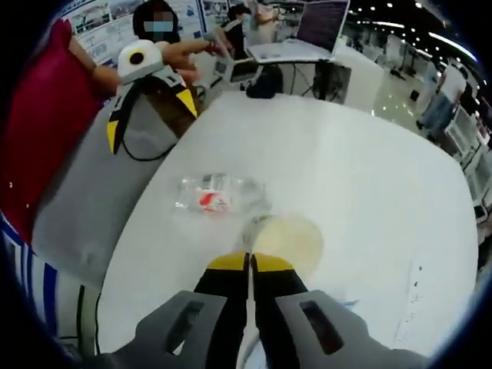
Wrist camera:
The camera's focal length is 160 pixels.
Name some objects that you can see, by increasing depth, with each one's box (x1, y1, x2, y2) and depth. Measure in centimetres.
- beige round lid: [253, 216, 324, 282]; 13.0 cm
- clear plastic bottle: [175, 173, 268, 213]; 22.5 cm

